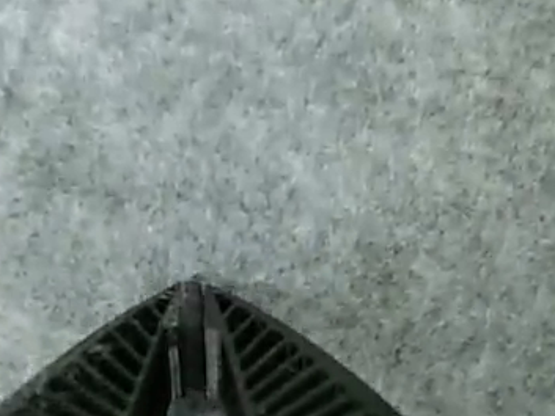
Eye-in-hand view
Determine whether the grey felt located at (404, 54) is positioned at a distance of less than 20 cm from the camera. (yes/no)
Yes
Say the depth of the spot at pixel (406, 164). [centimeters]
12 cm
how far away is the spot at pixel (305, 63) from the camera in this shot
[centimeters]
12 cm
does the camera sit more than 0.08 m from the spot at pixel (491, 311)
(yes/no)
Yes
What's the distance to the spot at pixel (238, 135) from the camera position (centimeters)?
12 cm
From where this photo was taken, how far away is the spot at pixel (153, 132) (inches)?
5 in
